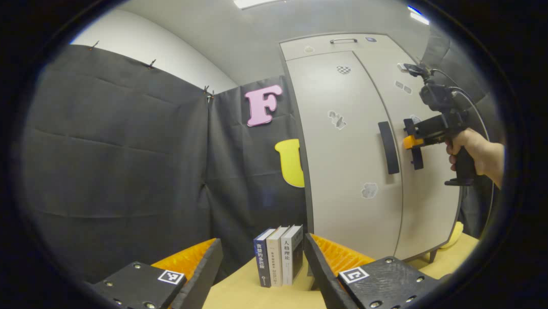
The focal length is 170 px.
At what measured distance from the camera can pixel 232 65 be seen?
202.2 centimetres

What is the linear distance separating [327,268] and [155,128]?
0.987 meters

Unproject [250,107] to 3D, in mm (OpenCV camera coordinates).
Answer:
(-166, -380, 1106)

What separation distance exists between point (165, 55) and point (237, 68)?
126.6 cm

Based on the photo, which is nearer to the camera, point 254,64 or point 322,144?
point 322,144

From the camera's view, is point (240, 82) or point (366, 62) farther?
point (240, 82)

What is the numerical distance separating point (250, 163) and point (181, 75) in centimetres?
123.0

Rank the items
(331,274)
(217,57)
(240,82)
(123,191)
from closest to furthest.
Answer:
(331,274), (123,191), (217,57), (240,82)

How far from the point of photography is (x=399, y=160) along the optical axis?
32.6 centimetres

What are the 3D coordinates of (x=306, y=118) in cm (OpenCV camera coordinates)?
(9.5, -11.6, 45.3)

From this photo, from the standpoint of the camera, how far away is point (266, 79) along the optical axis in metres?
1.129

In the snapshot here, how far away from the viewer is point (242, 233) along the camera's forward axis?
0.940 m

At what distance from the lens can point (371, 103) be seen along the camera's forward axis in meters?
0.377

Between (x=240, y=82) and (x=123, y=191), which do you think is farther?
(x=240, y=82)

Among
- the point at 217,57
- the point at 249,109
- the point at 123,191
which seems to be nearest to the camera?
the point at 123,191

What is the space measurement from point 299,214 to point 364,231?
578mm

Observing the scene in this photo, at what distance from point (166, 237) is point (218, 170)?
0.584 m

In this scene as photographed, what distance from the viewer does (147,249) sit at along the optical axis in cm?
48.0

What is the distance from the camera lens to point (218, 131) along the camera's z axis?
3.559 feet

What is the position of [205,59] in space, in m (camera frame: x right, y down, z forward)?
(-0.875, -1.464, 1.690)

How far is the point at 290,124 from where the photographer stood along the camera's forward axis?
3.278 feet

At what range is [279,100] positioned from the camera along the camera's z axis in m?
1.056

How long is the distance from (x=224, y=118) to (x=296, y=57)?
783 millimetres
